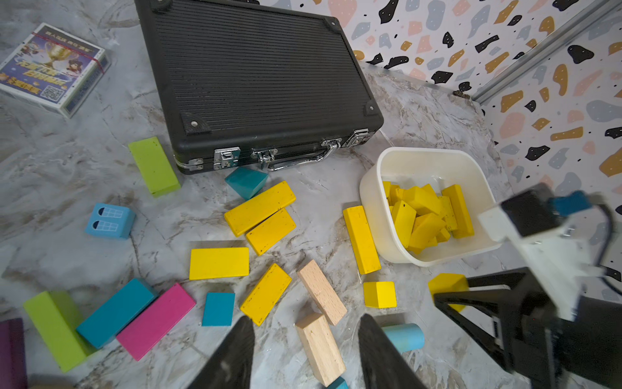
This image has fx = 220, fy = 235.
**Question:** If the image were flipped top to bottom before planning, on which side, left or right, would the yellow building blocks appear? Format: JSON
**Answer:** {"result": "right"}

**Question:** If the two vertical halves of the frame changed places, would the yellow building blocks be found to the right of the centre line? Format: JSON
**Answer:** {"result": "no"}

